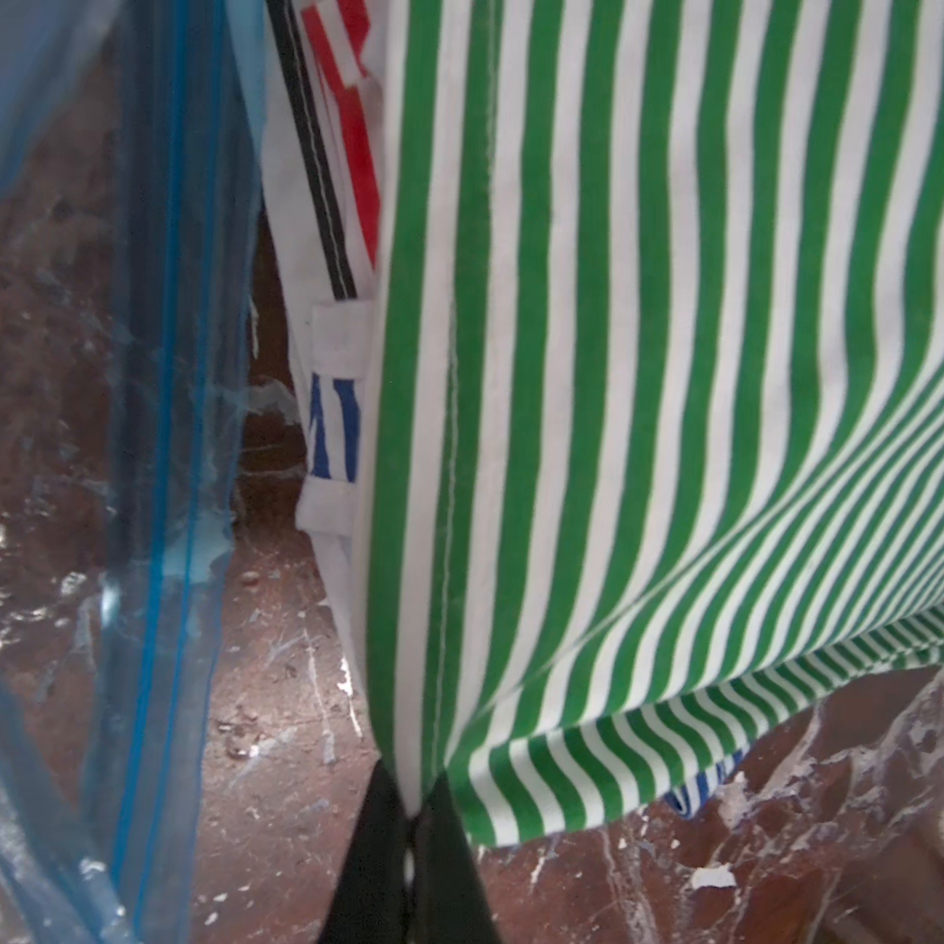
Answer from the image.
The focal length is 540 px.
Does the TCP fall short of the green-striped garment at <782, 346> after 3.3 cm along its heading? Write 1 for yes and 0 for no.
1
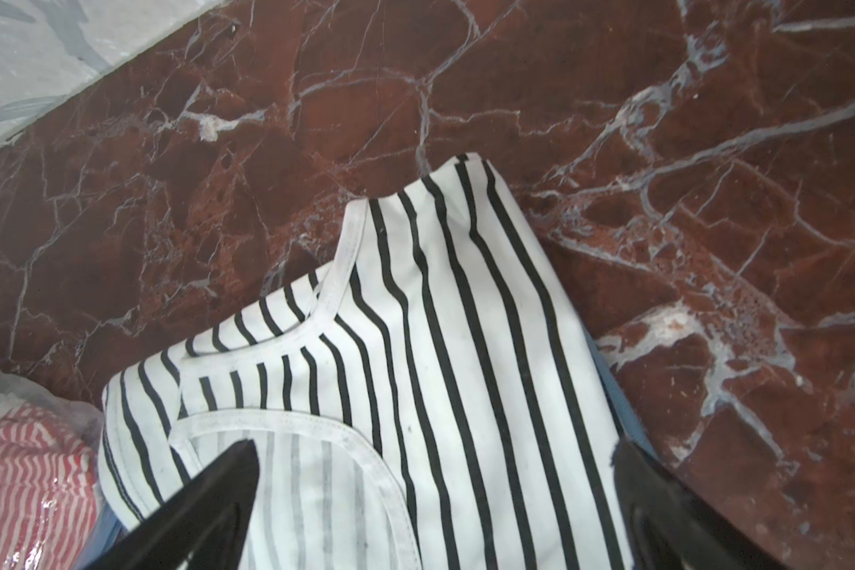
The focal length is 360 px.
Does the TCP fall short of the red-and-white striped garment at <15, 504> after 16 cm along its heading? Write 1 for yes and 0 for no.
0
